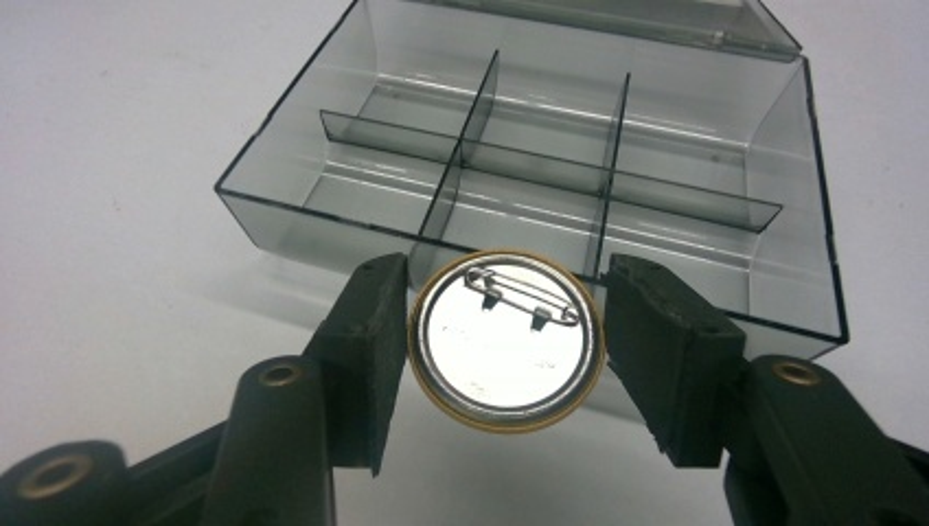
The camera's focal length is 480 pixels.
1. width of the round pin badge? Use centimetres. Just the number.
3.7
